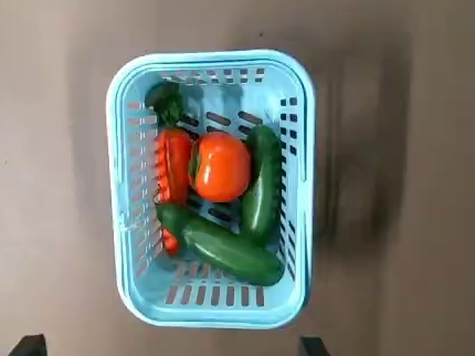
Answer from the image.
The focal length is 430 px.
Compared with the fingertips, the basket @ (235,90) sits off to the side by 5.3 cm right.
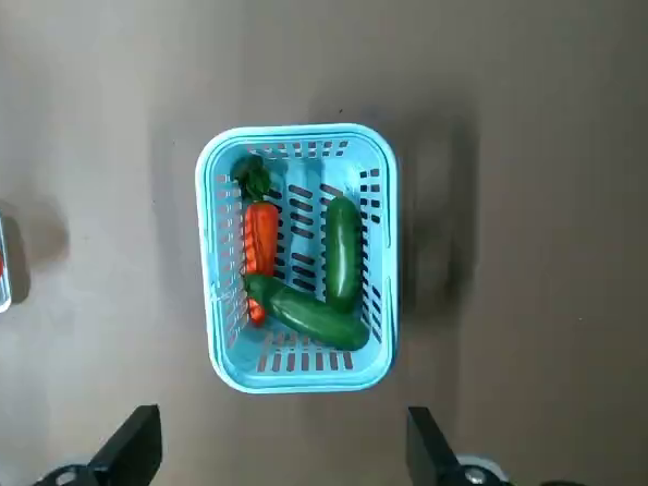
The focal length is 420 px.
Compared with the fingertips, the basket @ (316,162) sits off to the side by 1.6 cm right.
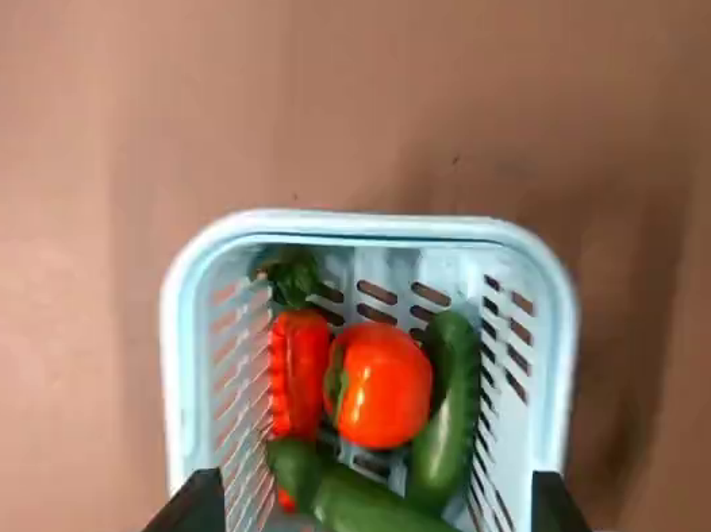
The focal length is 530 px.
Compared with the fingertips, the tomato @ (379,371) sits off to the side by 1.2 cm left.
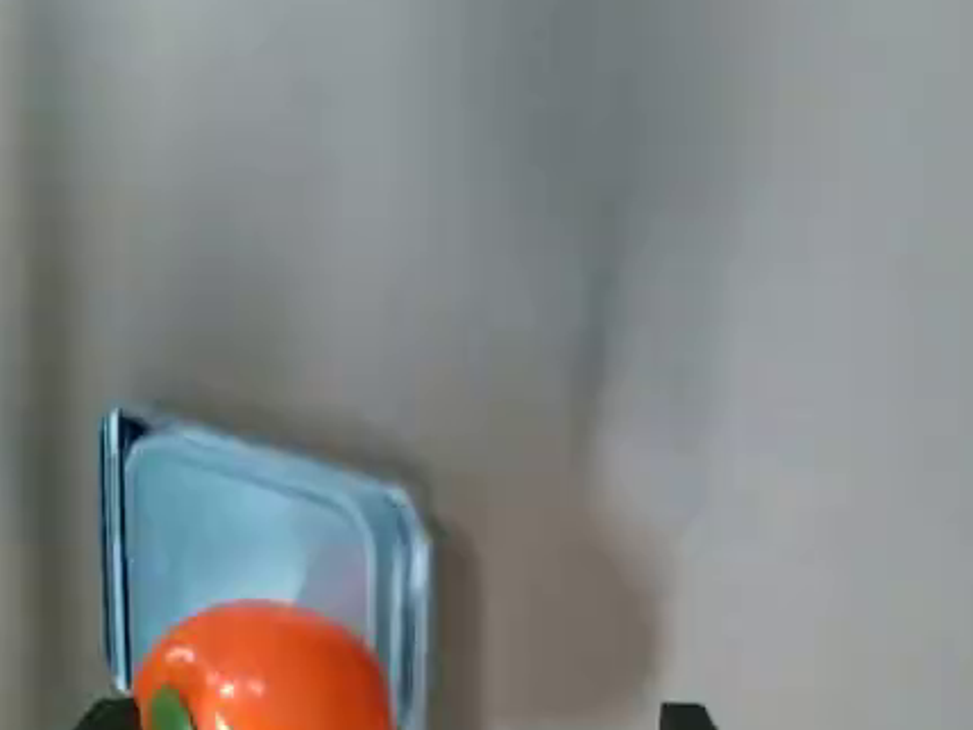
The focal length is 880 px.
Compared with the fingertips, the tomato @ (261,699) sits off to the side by 4.6 cm left.
